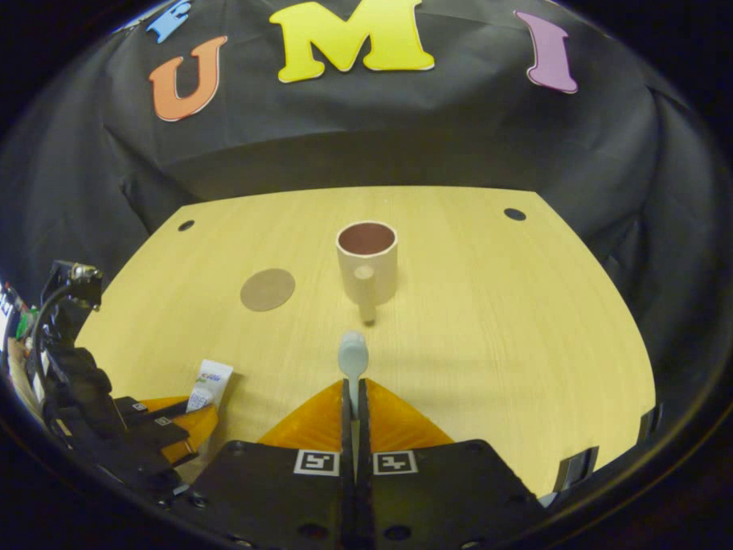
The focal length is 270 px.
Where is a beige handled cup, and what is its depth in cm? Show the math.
Location: (368, 238)
Edge pixels: (341, 271), (396, 271)
Span in pixels = 396 - 341 = 55 px
Physical span ≈ 6.8 cm
Distance = focal length · physical span / span in pixels = 270 · 6.8 / 55 = 33.4 cm
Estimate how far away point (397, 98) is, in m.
0.42
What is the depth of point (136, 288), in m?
0.46
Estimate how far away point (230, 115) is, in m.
0.47
